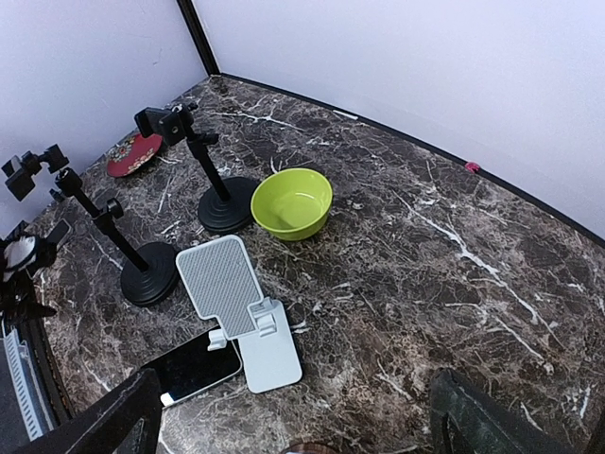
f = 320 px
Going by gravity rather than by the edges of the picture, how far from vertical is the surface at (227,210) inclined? 82°
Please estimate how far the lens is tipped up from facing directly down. 38°
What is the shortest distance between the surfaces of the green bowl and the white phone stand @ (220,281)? 7.4 cm
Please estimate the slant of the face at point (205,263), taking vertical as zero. 41°
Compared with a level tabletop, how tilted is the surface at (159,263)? 7°
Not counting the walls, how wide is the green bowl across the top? 10.6 cm
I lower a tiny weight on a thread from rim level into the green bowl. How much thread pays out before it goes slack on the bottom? 4.0 cm
